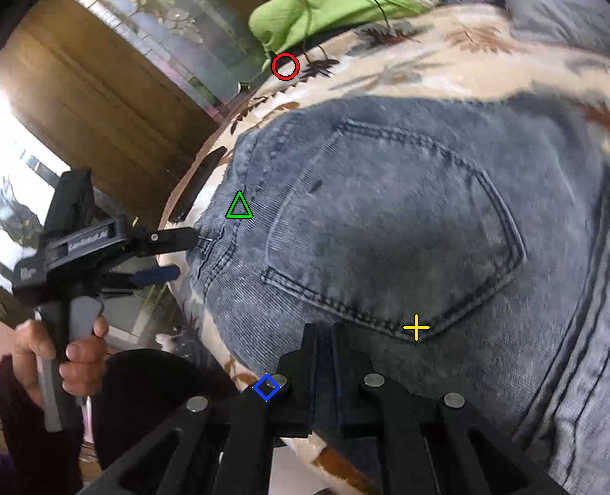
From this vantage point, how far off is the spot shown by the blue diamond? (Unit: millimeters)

74

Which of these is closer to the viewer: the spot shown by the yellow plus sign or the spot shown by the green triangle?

spot shown by the yellow plus sign

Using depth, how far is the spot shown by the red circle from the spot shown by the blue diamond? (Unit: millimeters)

512

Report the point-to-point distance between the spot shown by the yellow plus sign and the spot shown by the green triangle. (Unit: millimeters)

156

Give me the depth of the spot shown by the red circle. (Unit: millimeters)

403

